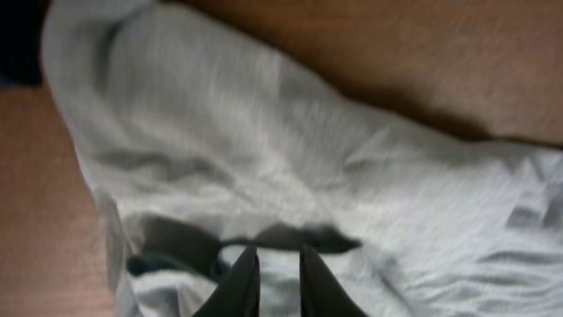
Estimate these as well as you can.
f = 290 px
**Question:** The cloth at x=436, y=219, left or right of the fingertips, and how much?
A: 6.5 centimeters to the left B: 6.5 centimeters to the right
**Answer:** B

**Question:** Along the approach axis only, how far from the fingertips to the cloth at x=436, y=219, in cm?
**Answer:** 2.5 centimeters

